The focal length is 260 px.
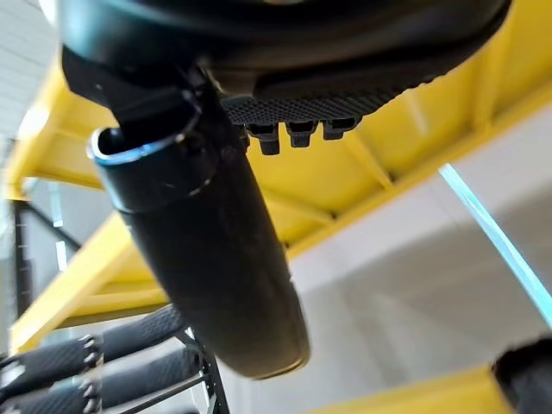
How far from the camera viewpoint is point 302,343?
0.091 metres

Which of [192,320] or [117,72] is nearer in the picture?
[117,72]

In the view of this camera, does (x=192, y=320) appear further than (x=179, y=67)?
Yes

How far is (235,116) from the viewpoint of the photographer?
0.224ft

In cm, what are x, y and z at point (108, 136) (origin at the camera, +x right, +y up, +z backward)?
(-3.4, 1.6, -5.3)

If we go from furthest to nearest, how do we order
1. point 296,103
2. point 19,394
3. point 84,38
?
point 19,394 > point 296,103 > point 84,38

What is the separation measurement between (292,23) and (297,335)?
3.33 inches

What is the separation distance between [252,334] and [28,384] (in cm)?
16.2

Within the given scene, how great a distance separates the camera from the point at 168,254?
0.060 m

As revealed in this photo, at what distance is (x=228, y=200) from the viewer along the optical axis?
0.191ft

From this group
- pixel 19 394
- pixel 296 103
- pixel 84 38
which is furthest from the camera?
pixel 19 394

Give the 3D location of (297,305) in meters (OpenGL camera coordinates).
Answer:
(0.008, -0.030, -0.087)

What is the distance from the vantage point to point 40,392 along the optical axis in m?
0.144

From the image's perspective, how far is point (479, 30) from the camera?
0.150 ft

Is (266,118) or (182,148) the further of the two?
(266,118)

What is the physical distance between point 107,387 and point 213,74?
0.534ft

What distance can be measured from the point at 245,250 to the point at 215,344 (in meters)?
0.038

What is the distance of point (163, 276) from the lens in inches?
2.53

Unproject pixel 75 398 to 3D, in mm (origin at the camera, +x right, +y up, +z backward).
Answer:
(-102, -94, -132)

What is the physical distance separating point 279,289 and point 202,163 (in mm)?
43

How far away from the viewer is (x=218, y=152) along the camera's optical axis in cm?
5.5

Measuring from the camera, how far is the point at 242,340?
8.0 cm

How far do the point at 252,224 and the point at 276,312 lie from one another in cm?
3.0
